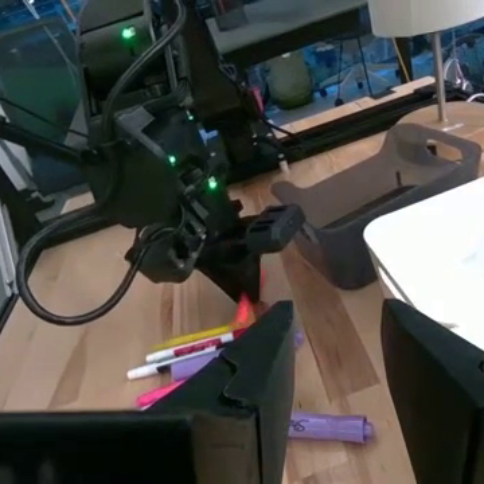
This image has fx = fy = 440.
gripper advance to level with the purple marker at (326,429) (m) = 0.147
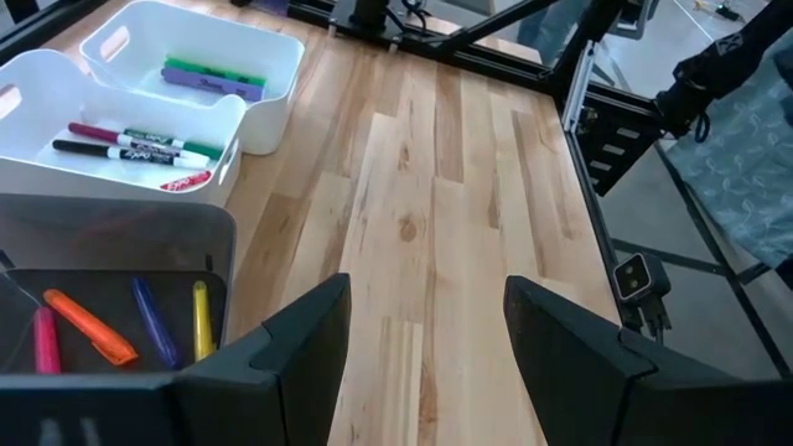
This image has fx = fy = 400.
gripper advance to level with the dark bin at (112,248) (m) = 0.195
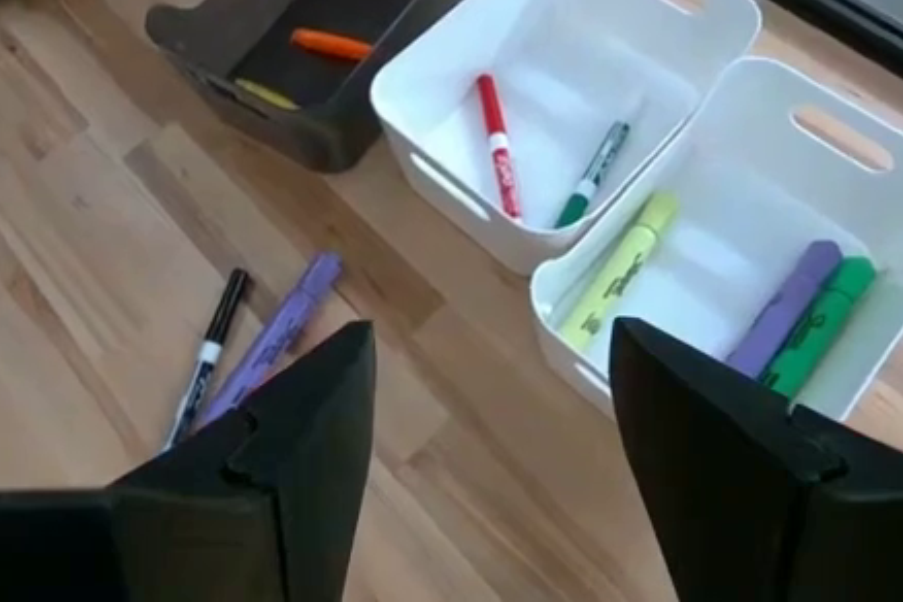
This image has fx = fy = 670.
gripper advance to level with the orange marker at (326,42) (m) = 0.385
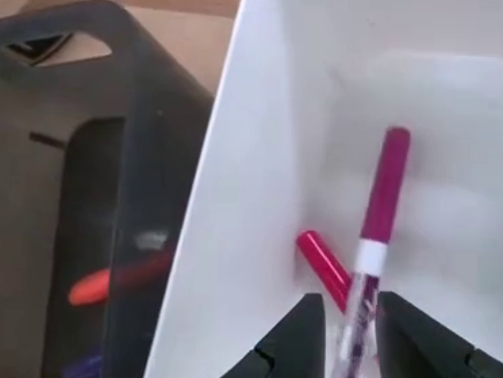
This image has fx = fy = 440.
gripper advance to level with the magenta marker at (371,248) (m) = 0.063
